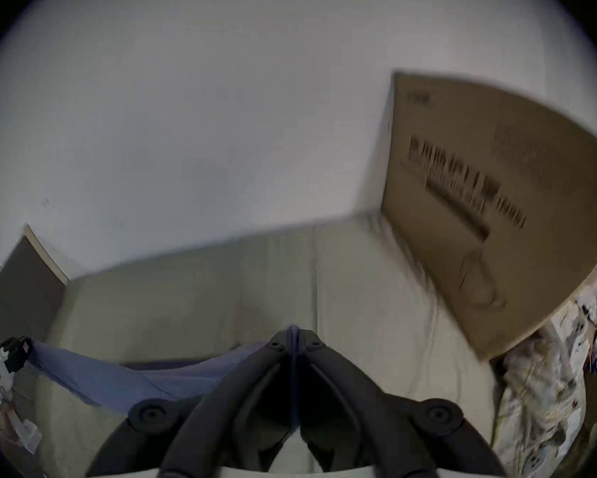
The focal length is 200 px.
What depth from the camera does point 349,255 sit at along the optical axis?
1.731 feet

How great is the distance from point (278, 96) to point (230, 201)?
0.32m

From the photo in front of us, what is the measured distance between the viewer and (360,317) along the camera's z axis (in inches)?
15.40

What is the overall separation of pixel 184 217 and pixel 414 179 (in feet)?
2.25

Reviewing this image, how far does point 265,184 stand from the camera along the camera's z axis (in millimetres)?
569

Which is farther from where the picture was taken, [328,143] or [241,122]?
[328,143]

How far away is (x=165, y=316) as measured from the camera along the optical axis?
0.41 m

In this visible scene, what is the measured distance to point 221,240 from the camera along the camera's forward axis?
0.62 metres

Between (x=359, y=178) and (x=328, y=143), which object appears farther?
(x=359, y=178)

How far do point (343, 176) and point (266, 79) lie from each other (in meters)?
0.36

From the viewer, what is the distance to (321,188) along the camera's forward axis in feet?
2.03

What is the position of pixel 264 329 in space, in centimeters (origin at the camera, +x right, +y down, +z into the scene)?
(-7.1, 18.6, 38.6)

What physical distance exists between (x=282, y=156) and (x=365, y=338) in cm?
48.7

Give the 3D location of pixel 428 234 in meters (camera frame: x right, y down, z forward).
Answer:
(0.347, -0.016, 0.471)

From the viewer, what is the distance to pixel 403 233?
1.899 ft

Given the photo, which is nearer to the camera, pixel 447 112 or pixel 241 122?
pixel 447 112

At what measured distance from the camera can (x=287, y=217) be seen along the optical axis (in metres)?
0.66
